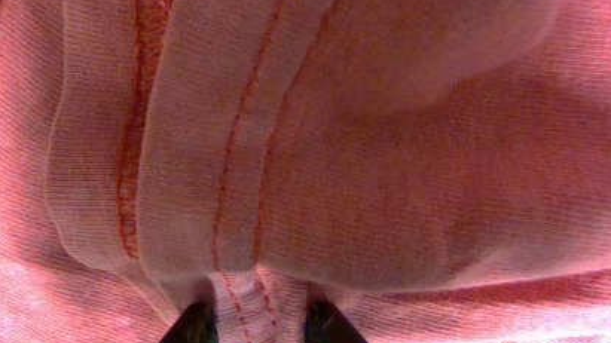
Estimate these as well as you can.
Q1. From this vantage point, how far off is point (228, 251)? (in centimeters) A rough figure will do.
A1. Roughly 8 centimeters.

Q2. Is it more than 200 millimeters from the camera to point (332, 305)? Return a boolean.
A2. False

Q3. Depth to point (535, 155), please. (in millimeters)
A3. Roughly 83 millimeters.

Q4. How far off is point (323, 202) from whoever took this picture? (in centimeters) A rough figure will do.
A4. Roughly 8 centimeters.

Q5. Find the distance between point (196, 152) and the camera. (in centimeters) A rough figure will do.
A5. Roughly 8 centimeters.

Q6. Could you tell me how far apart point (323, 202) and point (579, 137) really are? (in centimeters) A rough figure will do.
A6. Roughly 4 centimeters.

